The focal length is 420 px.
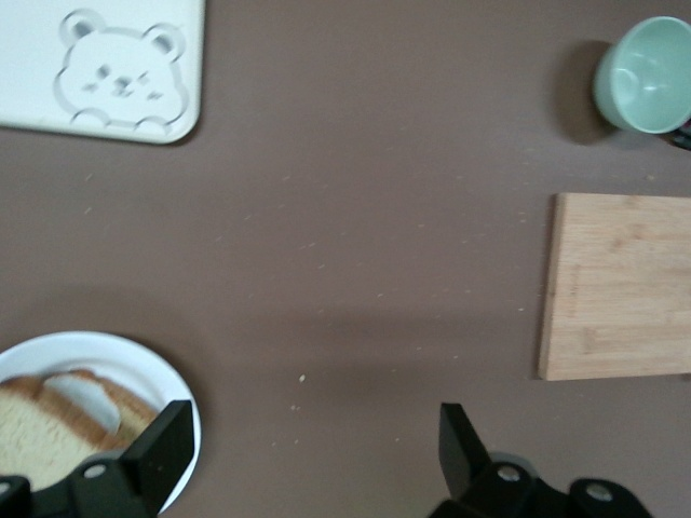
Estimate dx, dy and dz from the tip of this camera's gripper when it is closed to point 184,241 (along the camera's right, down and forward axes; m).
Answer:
(-0.160, -0.080, 0.271)

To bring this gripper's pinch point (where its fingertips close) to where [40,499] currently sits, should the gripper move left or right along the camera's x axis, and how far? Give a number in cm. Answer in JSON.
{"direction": "left", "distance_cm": 6.5}

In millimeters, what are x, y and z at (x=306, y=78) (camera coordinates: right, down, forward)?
(-44, -191, 435)

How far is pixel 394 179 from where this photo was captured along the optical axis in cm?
46.8

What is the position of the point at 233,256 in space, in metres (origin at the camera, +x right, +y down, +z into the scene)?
(-0.122, -0.005, 0.447)

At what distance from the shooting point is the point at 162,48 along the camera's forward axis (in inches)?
15.78

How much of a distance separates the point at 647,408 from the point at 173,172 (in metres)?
0.69

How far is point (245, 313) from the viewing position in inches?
18.05

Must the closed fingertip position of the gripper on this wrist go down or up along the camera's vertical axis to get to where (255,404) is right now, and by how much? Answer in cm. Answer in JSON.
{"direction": "down", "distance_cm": 10.4}

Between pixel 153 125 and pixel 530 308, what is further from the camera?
pixel 530 308

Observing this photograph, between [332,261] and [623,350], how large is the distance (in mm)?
404

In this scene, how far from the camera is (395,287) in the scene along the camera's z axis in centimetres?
48.7

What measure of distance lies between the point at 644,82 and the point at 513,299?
29.8cm

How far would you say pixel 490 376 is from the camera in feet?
1.73

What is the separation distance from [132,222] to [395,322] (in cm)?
30.5

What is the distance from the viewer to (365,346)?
1.609ft

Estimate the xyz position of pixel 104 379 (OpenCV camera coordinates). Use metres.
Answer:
(-0.249, 0.121, 0.423)

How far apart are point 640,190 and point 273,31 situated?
0.49 metres

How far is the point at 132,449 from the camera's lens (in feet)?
0.38

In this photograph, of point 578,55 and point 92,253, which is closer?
point 92,253

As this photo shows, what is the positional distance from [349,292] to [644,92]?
1.386ft

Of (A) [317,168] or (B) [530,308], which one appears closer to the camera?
(A) [317,168]

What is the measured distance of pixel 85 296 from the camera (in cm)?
42.5

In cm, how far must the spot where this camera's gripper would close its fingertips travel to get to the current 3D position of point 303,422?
35.3

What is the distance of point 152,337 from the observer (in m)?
0.44
